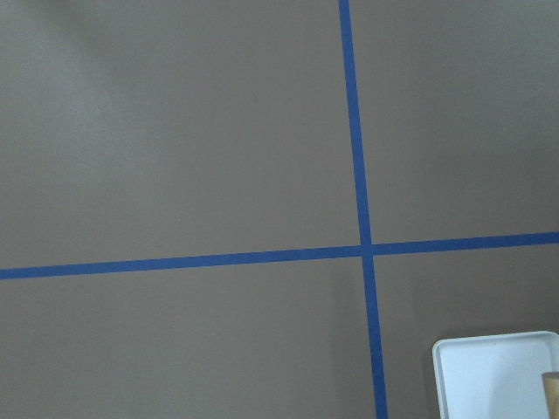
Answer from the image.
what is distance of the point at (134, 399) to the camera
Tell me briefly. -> Around 14.4 inches.
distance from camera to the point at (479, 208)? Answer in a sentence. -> That's 14.3 inches.
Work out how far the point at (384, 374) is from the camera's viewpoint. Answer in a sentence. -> It's roughly 13.8 inches from the lens.
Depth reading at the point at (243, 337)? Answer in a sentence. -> Its depth is about 14.4 inches.
